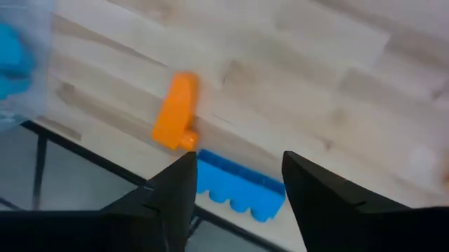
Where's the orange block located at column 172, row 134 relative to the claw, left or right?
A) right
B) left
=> B) left
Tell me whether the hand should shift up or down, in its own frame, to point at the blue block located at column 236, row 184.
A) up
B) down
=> B) down
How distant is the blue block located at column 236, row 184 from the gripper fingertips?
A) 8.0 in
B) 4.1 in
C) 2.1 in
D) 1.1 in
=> A) 8.0 in
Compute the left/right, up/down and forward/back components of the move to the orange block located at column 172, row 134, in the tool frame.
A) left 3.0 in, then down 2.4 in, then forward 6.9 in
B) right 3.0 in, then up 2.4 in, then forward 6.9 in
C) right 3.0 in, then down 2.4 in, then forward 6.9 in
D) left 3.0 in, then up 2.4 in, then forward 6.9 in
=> A) left 3.0 in, then down 2.4 in, then forward 6.9 in
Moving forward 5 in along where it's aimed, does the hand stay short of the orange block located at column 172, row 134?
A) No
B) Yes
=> B) Yes
